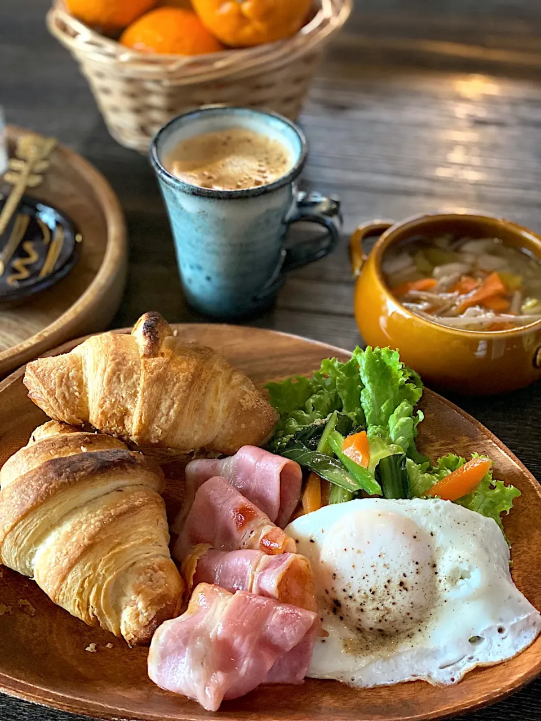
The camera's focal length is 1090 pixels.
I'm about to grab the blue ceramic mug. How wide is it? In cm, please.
11.5cm
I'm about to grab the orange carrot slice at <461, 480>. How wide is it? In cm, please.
1.2cm
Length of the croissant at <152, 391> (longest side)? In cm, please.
12.1cm
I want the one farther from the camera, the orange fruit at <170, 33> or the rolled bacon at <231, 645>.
The orange fruit
